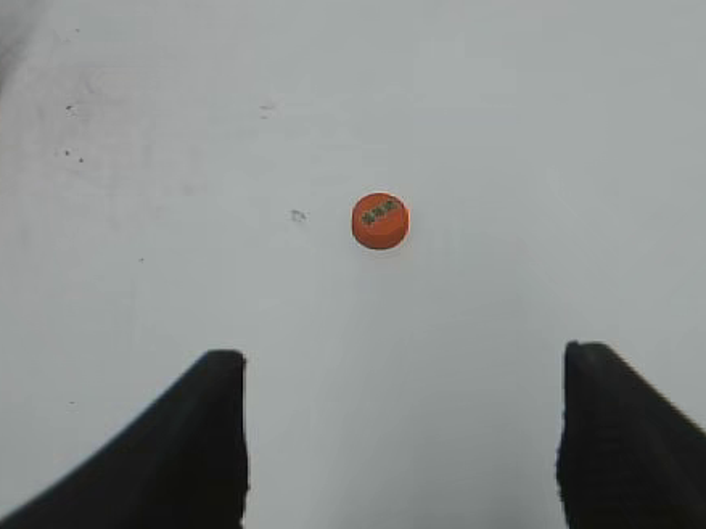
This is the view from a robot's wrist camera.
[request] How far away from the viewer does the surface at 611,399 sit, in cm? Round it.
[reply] 10 cm.
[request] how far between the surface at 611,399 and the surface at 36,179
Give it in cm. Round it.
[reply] 39 cm.
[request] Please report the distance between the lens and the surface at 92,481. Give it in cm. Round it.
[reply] 9 cm.
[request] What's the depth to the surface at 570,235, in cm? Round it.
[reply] 41 cm.
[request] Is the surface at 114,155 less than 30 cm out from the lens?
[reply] No.
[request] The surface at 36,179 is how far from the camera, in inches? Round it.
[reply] 17 in.
